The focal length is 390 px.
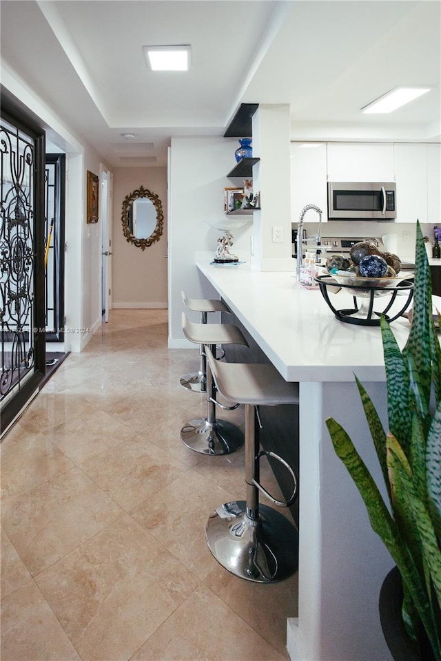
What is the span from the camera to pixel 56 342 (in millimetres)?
4117

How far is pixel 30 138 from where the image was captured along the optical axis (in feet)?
9.88

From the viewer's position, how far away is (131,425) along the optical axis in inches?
97.4

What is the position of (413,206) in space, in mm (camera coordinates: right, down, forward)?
(2147, -1379, 4379)

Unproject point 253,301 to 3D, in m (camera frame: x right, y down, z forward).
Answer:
(0.14, -0.13, 1.72)

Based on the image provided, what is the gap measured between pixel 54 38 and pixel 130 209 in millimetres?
4573

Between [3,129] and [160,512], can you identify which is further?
[3,129]

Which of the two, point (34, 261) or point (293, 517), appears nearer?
point (293, 517)

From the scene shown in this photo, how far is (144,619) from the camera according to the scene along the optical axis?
118 cm

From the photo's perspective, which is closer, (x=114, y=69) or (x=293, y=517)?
(x=293, y=517)

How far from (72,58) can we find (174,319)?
254 centimetres

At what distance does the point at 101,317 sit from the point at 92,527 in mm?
4302

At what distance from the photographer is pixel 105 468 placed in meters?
2.00

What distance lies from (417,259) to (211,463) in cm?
159

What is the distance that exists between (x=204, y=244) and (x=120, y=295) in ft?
9.91

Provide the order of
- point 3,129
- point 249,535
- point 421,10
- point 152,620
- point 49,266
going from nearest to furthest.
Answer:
point 152,620, point 249,535, point 421,10, point 3,129, point 49,266

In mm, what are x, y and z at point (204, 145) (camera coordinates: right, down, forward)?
(-166, -1978, 4199)

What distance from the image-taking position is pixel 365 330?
46.1 inches

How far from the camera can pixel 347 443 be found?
2.26ft

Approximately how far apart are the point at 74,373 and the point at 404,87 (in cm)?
368

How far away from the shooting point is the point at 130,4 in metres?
2.10

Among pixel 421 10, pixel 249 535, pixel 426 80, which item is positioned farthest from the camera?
pixel 426 80

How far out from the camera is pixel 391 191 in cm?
430
